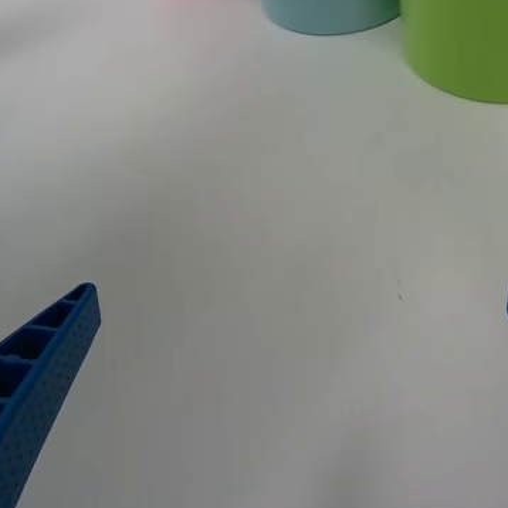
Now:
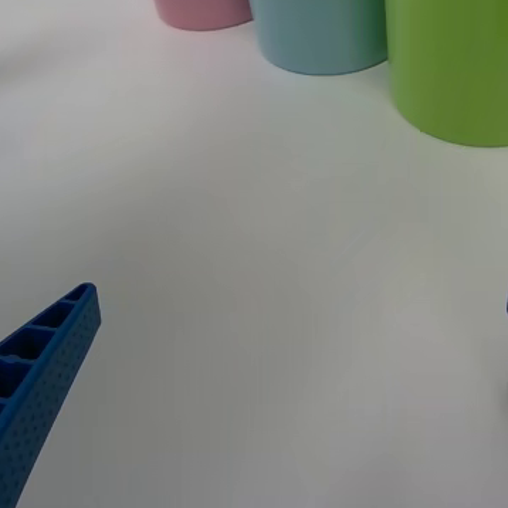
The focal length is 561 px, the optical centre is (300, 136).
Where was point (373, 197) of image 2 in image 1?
[389, 161]
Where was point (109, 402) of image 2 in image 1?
[112, 384]
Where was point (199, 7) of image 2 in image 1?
out of view
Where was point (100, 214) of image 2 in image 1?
[98, 187]
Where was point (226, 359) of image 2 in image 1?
[235, 336]
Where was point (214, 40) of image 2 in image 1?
[215, 3]
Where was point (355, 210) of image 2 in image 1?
[370, 175]
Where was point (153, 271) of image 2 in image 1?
[156, 245]
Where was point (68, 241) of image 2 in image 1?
[66, 216]
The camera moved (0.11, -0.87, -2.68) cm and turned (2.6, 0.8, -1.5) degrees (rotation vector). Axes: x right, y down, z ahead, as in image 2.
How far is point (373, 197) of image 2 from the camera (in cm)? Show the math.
Same point in image 1: (389, 161)
Lens distortion: small
Corrected for the turn = (389, 161) rotated by (-2.6, -0.8, 1.5) degrees = (380, 189)
Shift in y = 189 − 197 = -8 px, too small to triangulate
Depth ≈ 38.7 cm
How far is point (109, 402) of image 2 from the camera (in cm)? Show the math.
Same point in image 1: (112, 384)
Lens distortion: small
Corrected for the turn = (112, 384) rotated by (-2.6, -0.8, 1.5) degrees = (92, 411)
Shift in x = 92 − 109 = -17 px
Pixels from centre = 92 − 300 = -208 px
Depth = (focal length × move right − pixels from centre × move ahead) / shift = (561 × 0.11 − (-208) × (-2.68)) / (-17) = (61.71 − 557.44) / (-17) = -495.73 / (-17) = 29.2 cm
